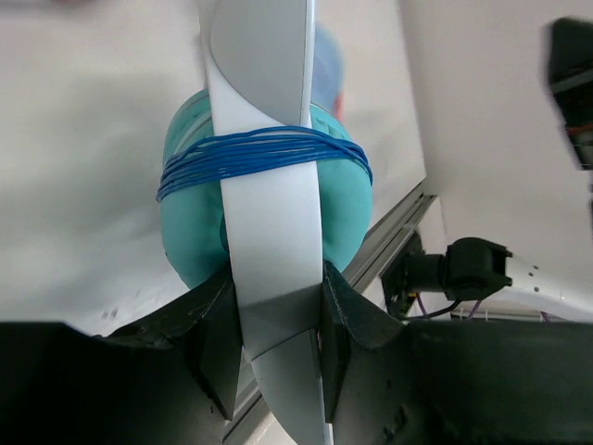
Seen from the camera, the surface at (x=211, y=425) lies at a depth of 96 mm.
The actual distance between the surface at (x=454, y=250) and the surface at (x=211, y=425) is close to 520 mm.
The range from the camera to the surface at (x=225, y=413) is 113 mm.
Straight-line distance, the surface at (x=170, y=82) to the surface at (x=584, y=292): 594 mm.
From the surface at (x=225, y=413) to the surface at (x=321, y=258) it is 57 mm.
The nearer to the camera, of the surface at (x=321, y=258) and the surface at (x=170, y=82), is the surface at (x=321, y=258).
